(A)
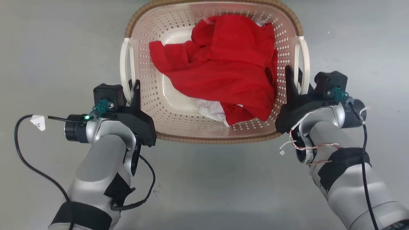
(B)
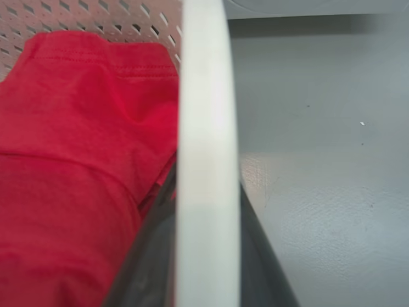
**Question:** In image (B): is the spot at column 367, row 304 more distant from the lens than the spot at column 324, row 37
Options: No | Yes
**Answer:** No

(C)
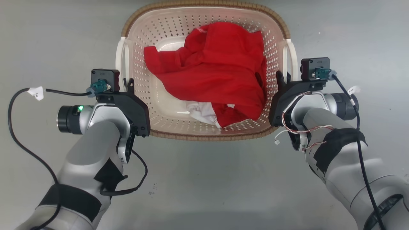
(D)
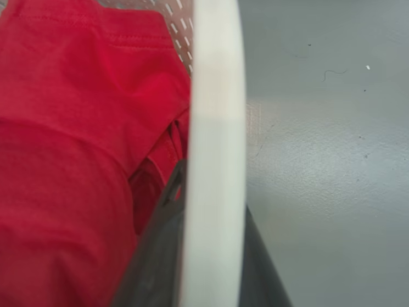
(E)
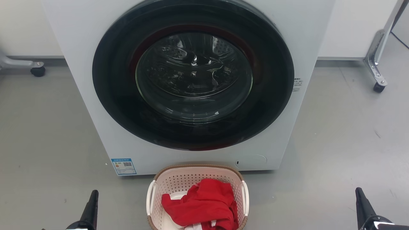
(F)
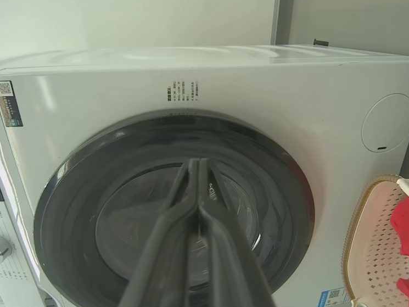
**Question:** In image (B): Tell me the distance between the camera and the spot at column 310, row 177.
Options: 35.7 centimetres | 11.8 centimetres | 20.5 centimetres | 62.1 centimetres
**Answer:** 20.5 centimetres

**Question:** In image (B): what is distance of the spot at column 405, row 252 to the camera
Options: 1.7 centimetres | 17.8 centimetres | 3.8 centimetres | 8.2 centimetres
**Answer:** 17.8 centimetres

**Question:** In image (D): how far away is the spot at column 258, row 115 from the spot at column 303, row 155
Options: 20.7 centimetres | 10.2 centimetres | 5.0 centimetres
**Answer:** 5.0 centimetres

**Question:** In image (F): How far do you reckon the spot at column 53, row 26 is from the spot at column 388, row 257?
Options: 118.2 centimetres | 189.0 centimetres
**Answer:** 118.2 centimetres

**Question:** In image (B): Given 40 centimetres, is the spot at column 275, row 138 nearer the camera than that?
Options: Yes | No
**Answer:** Yes

